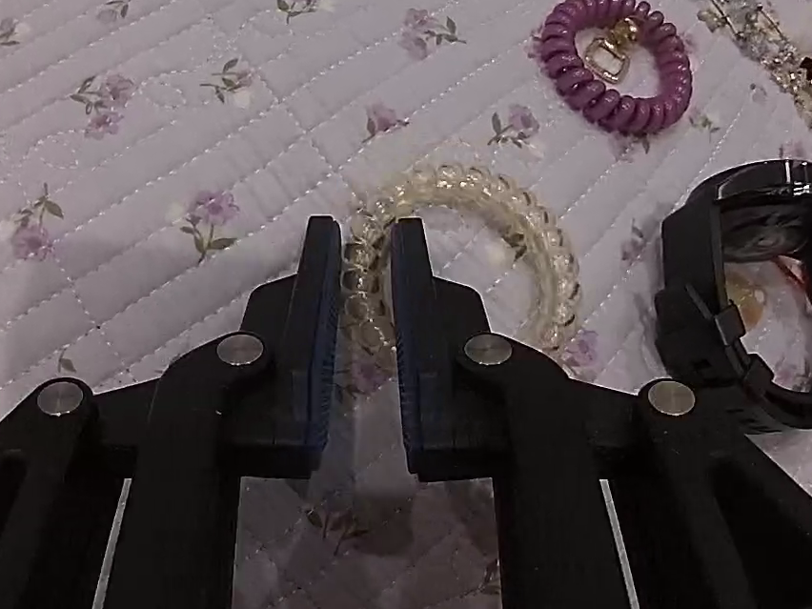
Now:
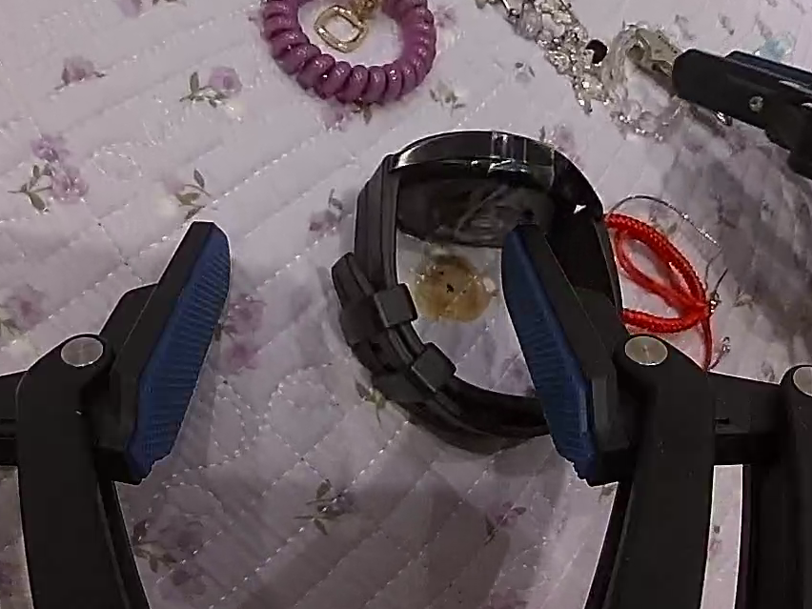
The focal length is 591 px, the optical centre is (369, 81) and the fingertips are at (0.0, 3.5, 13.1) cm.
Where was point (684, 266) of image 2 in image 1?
out of view
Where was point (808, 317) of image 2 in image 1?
out of view
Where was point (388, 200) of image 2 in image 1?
[715, 231]
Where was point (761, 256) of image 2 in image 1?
out of view
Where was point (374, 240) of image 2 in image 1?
[707, 268]
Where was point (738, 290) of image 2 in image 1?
out of view
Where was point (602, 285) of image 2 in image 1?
out of view
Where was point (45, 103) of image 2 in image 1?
[354, 157]
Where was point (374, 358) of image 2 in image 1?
[694, 373]
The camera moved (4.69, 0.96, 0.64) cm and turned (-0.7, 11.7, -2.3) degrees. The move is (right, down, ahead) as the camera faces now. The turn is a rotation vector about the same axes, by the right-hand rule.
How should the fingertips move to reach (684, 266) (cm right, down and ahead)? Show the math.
In image 1: out of view, so can't triangulate
Depth by eye ≈ 15.2 cm
Right of the camera ≈ 9.4 cm
Down from the camera ≈ 5.5 cm
Offset = (right, down, depth) − fingertips = (9.4, 5.5, 15.2) − (0.0, 3.5, 13.1) = (9.4, 2.0, 2.1) cm
Would closing now pinch that exact spot? no
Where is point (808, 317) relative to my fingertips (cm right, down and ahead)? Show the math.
In image 1: out of view, so can't triangulate
Depth by eye ≈ 16.2 cm
Right of the camera ≈ 16.4 cm
Down from the camera ≈ 8.8 cm
Offset = (right, down, depth) − fingertips = (16.4, 8.8, 16.2) − (0.0, 3.5, 13.1) = (16.4, 5.3, 3.1) cm
Would closing now pinch that exact spot? no
